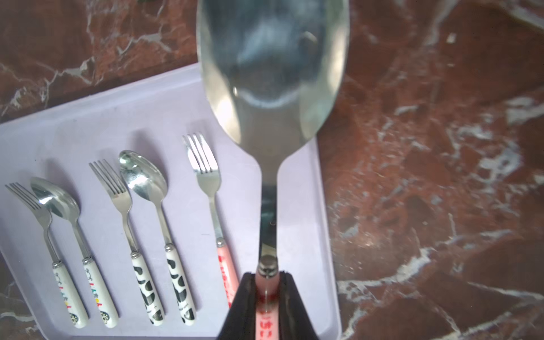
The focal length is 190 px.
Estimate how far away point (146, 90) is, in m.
0.172
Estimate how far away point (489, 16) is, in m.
0.126
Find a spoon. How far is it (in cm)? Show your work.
Position in the image: (51, 195)
Edge pixels: (45, 179), (118, 314)
Apparent size = sqrt((118 - 45)^2 + (314 - 179)^2) = 153 px
Actual size: about 17.0 cm
Depth = focal length * actual size / apparent size = 190 * 17.0 / 153 = 21.1 cm
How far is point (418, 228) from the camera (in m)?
0.162
